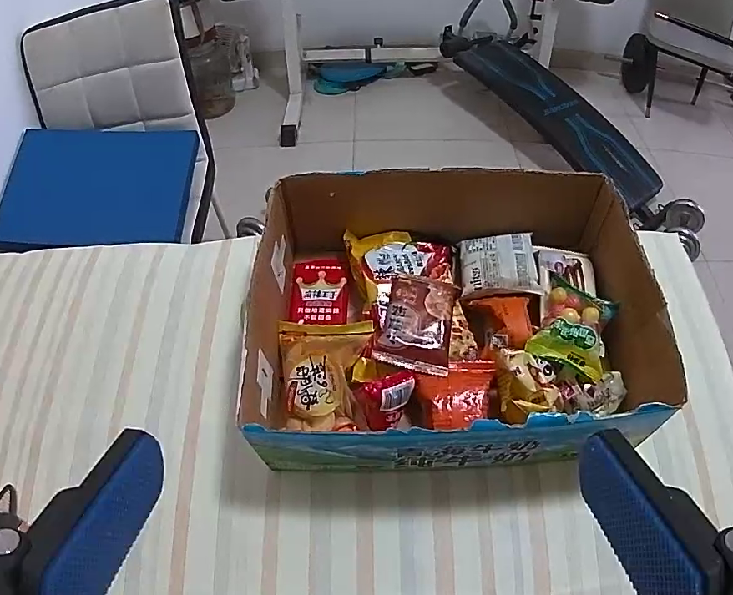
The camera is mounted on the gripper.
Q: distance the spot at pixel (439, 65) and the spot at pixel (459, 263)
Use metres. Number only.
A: 1.77
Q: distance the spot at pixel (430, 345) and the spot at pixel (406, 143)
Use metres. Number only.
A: 1.44
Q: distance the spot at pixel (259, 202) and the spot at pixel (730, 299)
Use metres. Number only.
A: 1.52
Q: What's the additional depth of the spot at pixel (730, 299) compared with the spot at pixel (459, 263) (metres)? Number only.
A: 0.78
